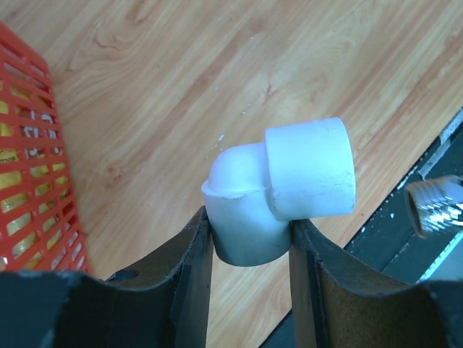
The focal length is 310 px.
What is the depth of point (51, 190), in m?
0.265
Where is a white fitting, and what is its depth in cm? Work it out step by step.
Position in the image: (281, 180)
Opposite edges: (207, 210), (354, 175)
Apparent size = sqrt((354 - 207)**2 + (210 - 175)**2) = 151 px
Physical size ~ 5.7 cm
Depth = focal length * physical size / apparent size = 310 * 5.7 / 151 = 11.7 cm
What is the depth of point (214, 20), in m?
0.338
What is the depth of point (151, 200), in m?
0.354
